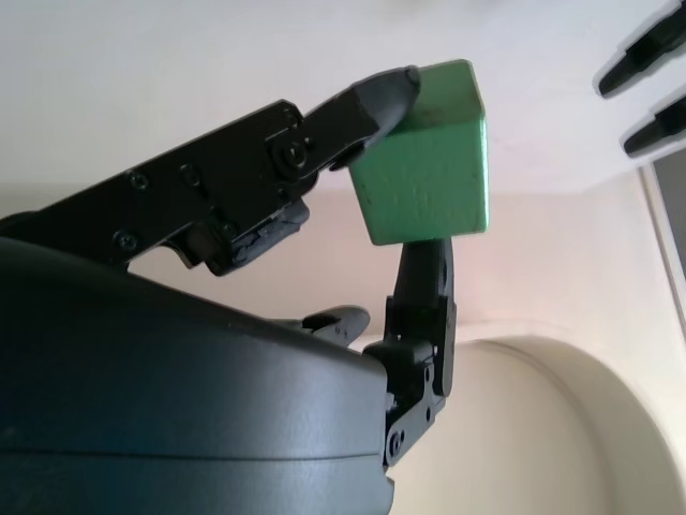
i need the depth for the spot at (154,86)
about 384mm

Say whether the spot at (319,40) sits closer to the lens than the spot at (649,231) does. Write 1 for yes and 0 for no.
1

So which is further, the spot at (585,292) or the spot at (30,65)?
the spot at (585,292)

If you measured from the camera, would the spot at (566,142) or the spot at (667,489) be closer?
the spot at (566,142)

